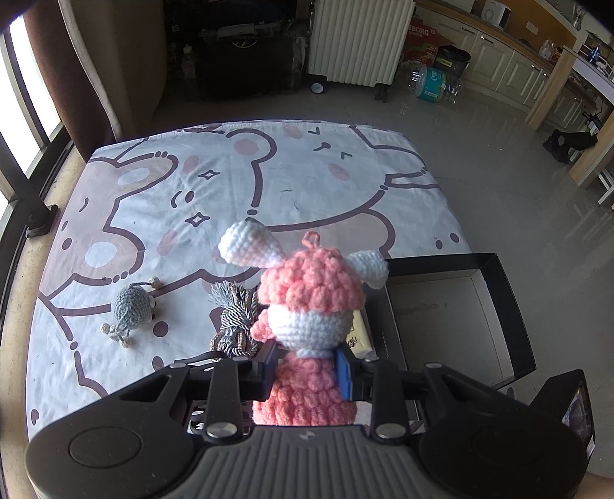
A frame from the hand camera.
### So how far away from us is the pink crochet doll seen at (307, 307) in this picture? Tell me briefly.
The camera is 13.2 cm from the pink crochet doll seen at (307, 307).

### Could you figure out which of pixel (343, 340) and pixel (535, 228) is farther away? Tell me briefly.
Pixel (535, 228) is the farther one.

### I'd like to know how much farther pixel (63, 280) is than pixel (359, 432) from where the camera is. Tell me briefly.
Approximately 27.6 cm.

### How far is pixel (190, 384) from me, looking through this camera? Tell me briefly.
Its depth is about 8.7 cm.

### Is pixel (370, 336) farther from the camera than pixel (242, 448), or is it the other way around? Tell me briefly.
That would be pixel (370, 336).

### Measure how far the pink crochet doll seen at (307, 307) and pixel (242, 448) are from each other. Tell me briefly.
Close to 8.3 cm.

